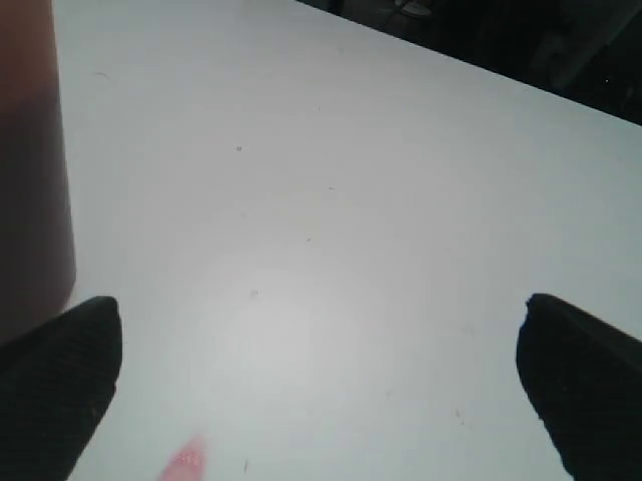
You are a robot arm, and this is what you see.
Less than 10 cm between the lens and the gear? I can't find the gear in this picture.
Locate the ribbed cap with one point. I can't spot any ribbed cap.
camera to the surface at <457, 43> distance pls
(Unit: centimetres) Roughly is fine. 230 cm
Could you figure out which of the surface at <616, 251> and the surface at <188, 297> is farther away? the surface at <616, 251>
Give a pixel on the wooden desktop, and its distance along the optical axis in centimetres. I don't see any wooden desktop in this image.
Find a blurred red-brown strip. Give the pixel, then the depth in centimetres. <31, 151>, 13 cm
